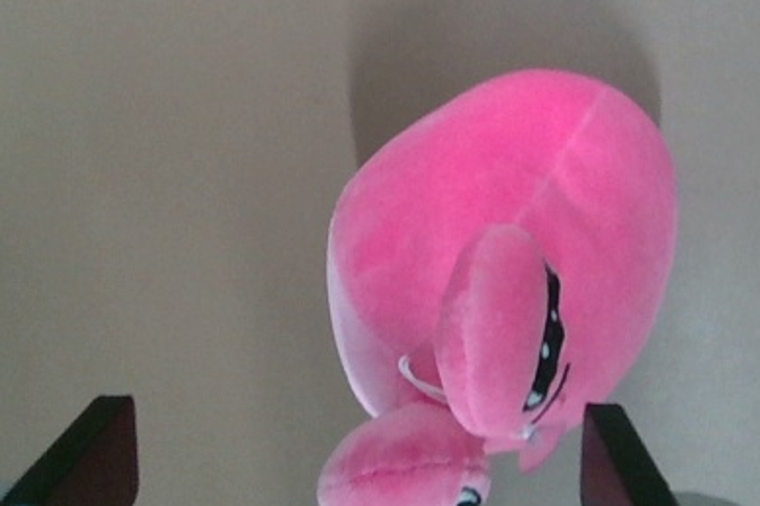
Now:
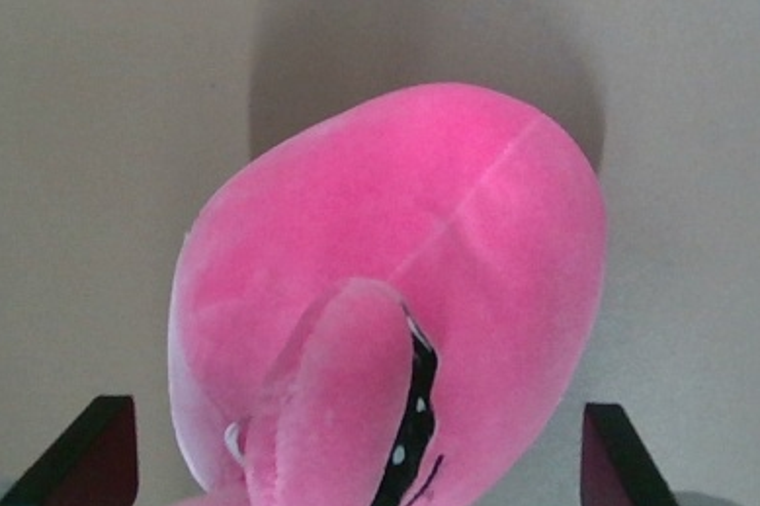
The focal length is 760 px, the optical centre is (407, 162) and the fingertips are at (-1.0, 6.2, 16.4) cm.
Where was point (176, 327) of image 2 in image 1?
[341, 292]
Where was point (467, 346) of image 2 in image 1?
[578, 274]
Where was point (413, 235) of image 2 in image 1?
[522, 193]
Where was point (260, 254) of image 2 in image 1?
[403, 224]
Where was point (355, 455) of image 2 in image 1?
[520, 344]
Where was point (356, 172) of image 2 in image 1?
[468, 150]
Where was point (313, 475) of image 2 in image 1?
[494, 359]
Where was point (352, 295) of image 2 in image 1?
[496, 235]
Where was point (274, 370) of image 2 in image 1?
[448, 293]
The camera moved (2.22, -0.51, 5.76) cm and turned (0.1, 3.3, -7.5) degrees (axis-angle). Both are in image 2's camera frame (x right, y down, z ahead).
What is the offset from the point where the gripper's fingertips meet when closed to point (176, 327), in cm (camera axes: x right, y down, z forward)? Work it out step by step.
Match in image 1: (341, 292)
Lens distortion: small
Without the rotation = (341, 292) rotated by (-0.1, -3.3, 7.5) degrees = (280, 282)
Disparity in x = 280 - 176 = 104 px
Pixels from centre = 280 - 407 = -127 px
Depth = (focal length · move right - pixels from centre · move ahead) / disparity = (760 · 2.22 - (-127) · 5.76) / 104 = (1687.2 - (-731.52)) / 104 = 2418.72 / 104 = 23.3 cm
Right of the camera = (x - centre x) · depth / focal length = (176 - 407) · 23.3 / 760 = -7.1 cm
Down from the camera = (y - centre y) · depth / focal length = (327 - 162) · 23.3 / 760 = 5.1 cm
Offset = (right, down, depth) - fingertips = (-7.1, 5.1, 23.3) - (-1.0, 6.2, 16.4) = (-6.1, -1.1, 6.9) cm
Between the fingers? no
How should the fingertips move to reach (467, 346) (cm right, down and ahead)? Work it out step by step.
Match in image 1: (578, 274)
Lens distortion: small
Without the rotation = (578, 274) rotated by (-0.1, -3.3, 7.5) degrees = (517, 292)
Disparity in y = 292 - 346 = -54 px
Pixels from centre = 292 - 162 = 130 px
Depth = (focal length · move down - pixels from centre · move ahead) / disparity = (760 · (-0.51) - 130 · 5.76) / (-54) = (-387.6 - 748.8) / (-54) = -1136.4 / (-54) = 21.0 cm
Right of the camera = (x - centre x) · depth / focal length = (467 - 407) · 21.0 / 760 = 1.7 cm
Down from the camera = (y - centre y) · depth / focal length = (346 - 162) · 21.0 / 760 = 5.1 cm
Offset = (right, down, depth) - fingertips = (1.7, 5.1, 21.0) - (-1.0, 6.2, 16.4) = (2.7, -1.1, 4.6) cm
Between the fingers? no
